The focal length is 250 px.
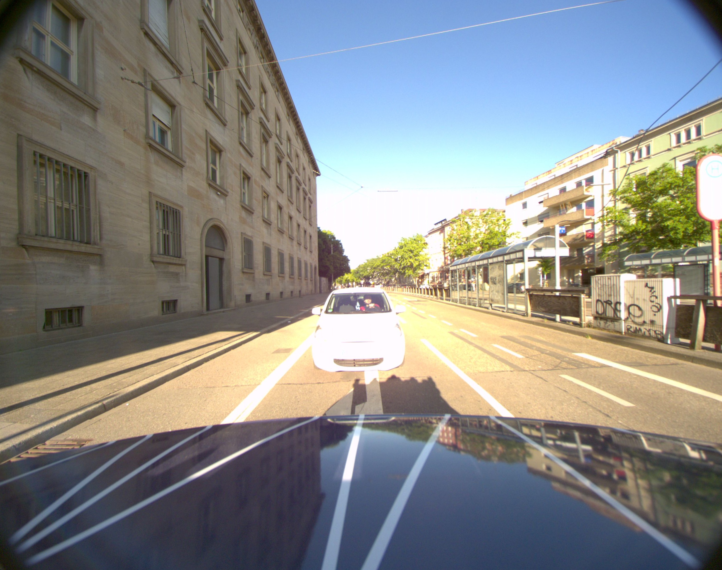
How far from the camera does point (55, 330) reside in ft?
20.6

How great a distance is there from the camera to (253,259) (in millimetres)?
17119

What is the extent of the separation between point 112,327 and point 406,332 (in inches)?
355

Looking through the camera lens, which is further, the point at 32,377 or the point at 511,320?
the point at 511,320

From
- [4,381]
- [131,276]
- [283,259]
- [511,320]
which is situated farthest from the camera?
[283,259]

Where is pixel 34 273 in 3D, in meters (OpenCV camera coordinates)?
(-7.42, -0.32, 5.74)

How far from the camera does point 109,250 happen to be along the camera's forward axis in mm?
7466

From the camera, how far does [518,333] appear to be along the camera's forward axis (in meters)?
7.85

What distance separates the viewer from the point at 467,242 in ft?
147

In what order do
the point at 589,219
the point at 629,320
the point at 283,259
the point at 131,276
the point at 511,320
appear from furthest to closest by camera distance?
1. the point at 589,219
2. the point at 283,259
3. the point at 511,320
4. the point at 131,276
5. the point at 629,320

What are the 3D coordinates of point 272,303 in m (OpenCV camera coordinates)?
(-7.27, 1.25, 20.59)

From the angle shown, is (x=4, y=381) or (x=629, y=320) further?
(x=629, y=320)

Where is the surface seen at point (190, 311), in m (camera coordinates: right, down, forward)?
(-7.38, 1.03, 10.87)

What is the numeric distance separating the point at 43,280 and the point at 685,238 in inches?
1417

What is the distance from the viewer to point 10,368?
486 cm

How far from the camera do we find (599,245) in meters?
29.8

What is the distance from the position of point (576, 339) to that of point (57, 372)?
37.6ft

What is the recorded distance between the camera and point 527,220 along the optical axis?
129 ft

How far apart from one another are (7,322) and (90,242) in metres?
2.55

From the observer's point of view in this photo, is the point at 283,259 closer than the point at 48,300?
No

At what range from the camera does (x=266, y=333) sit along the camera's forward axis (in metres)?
8.89

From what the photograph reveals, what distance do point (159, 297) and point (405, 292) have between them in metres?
30.5

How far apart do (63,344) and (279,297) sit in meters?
16.0
